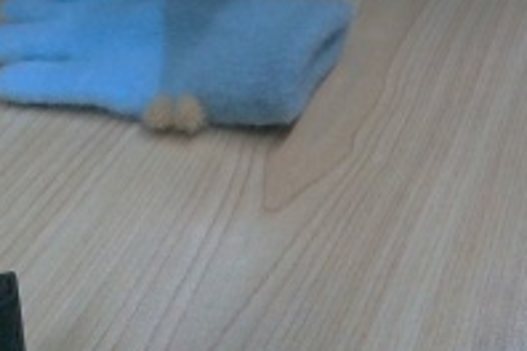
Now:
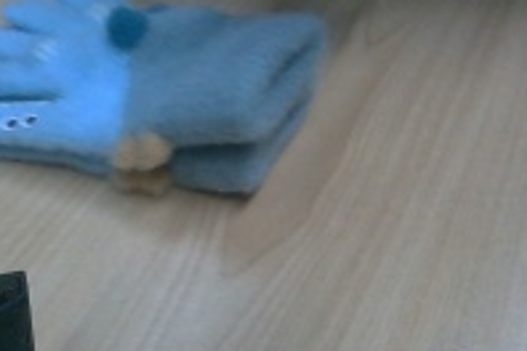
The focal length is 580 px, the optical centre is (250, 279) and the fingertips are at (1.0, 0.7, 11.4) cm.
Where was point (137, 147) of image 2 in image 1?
[171, 108]
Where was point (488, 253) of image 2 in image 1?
out of view
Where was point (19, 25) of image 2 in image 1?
out of view
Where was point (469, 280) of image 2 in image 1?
[525, 210]
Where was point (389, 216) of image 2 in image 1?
[436, 148]
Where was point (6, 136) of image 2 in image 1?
[35, 93]
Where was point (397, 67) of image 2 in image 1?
[435, 4]
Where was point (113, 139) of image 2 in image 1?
[146, 98]
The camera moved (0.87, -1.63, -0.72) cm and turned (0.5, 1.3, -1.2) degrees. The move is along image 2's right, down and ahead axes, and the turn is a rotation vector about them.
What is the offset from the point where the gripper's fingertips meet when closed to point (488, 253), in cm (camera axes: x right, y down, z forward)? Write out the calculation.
In image 1: out of view, so can't triangulate
Depth ≈ 16.6 cm
Right of the camera = (x - centre x) · depth / focal length = (488 - 250) · 16.6 / 580 = 6.8 cm
Down from the camera = (y - centre y) · depth / focal length = (253 - 279) · 16.6 / 580 = -0.7 cm
From the fingertips = (right, down, depth) - fingertips = (6.8, -0.7, 16.6) - (1.0, 0.7, 11.4) = (5.8, -1.4, 5.2) cm
Between the fingers? no
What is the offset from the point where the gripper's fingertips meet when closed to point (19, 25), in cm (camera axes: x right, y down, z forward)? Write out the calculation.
In image 1: out of view, so can't triangulate
Depth ≈ 21.5 cm
Right of the camera = (x - centre x) · depth / focal length = (19 - 250) · 21.5 / 580 = -8.6 cm
Down from the camera = (y - centre y) · depth / focal length = (25 - 279) · 21.5 / 580 = -9.4 cm
From the fingertips = (right, down, depth) - fingertips = (-8.6, -9.4, 21.5) - (1.0, 0.7, 11.4) = (-9.6, -10.1, 10.1) cm
Between the fingers? no
